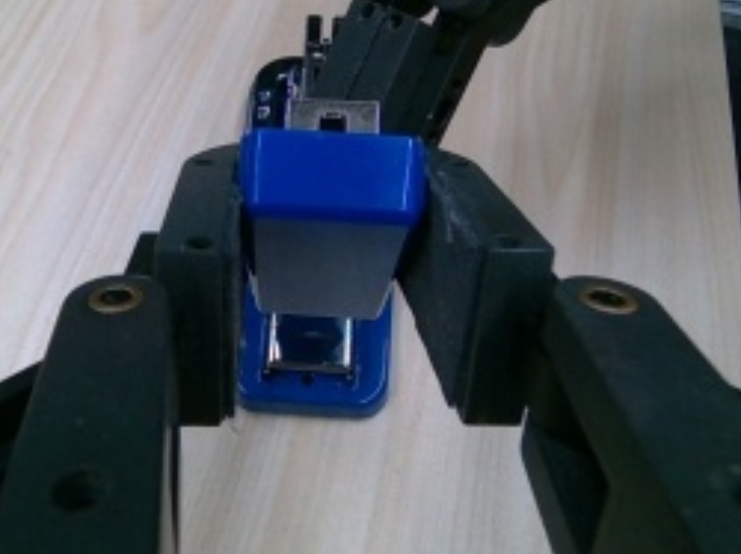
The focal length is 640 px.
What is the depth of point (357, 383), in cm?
19.0
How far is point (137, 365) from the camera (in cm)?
6.1
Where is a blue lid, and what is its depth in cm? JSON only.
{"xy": [330, 179], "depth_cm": 8.7}
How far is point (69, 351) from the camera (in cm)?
6.3
